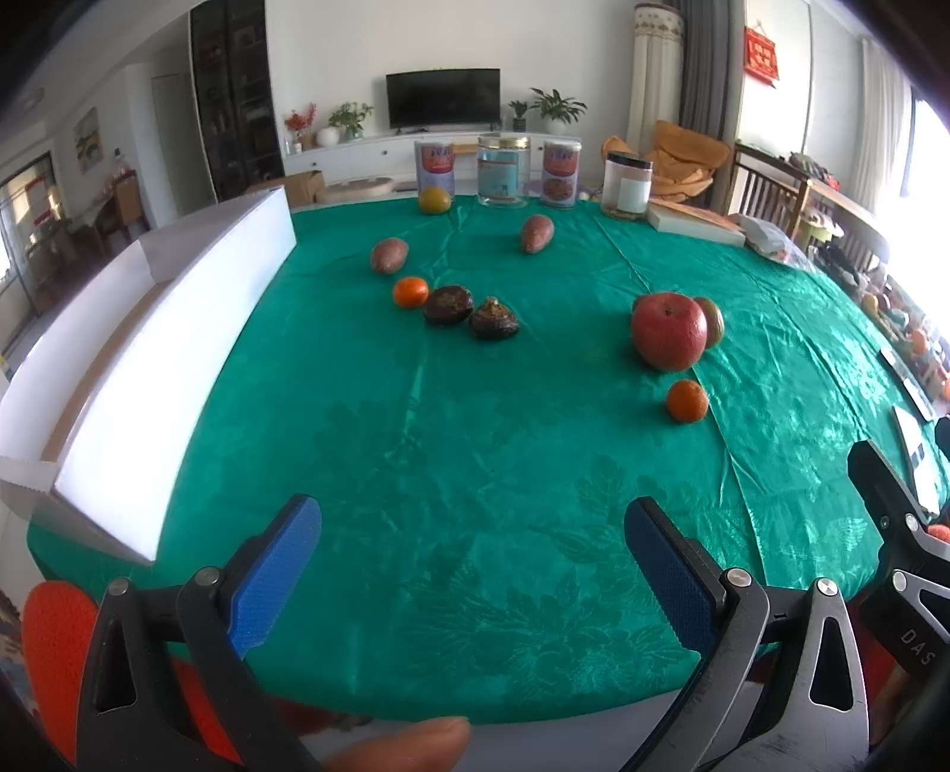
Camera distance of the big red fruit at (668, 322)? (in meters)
approximately 0.231 meters
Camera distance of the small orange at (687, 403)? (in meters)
approximately 0.212 meters
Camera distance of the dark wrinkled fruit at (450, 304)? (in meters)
approximately 0.285 meters
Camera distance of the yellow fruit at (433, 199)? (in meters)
approximately 0.470 meters
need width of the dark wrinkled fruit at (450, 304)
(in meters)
approximately 0.041 meters
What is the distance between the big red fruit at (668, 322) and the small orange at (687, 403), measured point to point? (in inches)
approximately 2.4 inches
